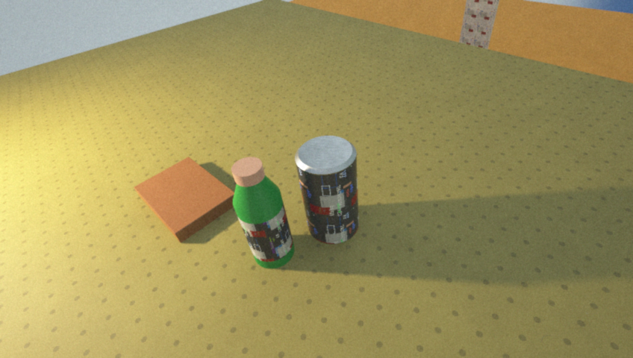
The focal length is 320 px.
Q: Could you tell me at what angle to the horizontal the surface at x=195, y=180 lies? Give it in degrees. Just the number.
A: 0
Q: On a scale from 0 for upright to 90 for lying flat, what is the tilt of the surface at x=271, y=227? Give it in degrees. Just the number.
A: 0
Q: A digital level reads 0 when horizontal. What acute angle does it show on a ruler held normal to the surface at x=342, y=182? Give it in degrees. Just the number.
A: 0
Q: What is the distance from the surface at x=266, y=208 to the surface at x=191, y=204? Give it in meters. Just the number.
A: 0.182
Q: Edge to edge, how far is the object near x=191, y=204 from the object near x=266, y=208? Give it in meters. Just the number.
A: 0.081
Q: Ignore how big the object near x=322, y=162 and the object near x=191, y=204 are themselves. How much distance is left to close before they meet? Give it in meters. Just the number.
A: 0.114
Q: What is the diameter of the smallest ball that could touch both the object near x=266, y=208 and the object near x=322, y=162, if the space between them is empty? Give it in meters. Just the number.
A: 0.024
